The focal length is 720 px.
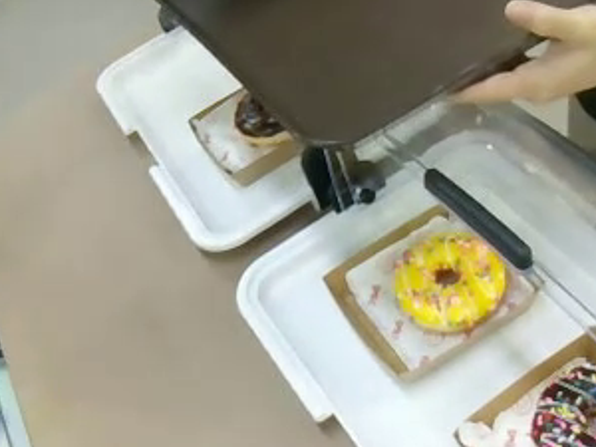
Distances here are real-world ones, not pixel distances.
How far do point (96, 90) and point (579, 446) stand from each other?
0.834m

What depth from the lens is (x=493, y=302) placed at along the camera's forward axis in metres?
0.560

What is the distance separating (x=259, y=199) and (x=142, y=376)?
218 mm

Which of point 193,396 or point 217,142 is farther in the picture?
point 217,142

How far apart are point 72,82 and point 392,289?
68.1cm

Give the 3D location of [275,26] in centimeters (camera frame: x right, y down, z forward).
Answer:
(-1.9, -16.2, 57.9)

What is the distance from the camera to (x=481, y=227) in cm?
56.2

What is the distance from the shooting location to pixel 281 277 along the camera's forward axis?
25.92 inches

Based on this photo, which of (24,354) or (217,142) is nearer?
(24,354)

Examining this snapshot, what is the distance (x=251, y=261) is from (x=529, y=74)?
0.344 metres

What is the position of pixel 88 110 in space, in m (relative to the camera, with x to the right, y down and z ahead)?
(-0.298, -0.166, 0.996)

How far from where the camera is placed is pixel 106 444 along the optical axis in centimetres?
61.6

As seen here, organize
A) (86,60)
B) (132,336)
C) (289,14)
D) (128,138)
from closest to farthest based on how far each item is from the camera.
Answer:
(289,14) < (132,336) < (128,138) < (86,60)

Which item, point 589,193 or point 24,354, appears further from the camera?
point 24,354

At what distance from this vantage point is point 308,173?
690mm

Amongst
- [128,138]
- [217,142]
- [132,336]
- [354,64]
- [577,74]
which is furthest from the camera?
[128,138]

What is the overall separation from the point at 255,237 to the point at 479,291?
0.250 meters

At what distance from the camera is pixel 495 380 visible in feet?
1.764

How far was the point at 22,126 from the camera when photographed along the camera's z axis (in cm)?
103.4

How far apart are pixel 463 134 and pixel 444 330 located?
0.233 m

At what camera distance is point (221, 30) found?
60.1 centimetres

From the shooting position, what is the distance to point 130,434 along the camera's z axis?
61.7cm

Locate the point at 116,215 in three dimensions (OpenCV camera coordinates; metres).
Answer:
(-0.211, -0.011, 0.820)
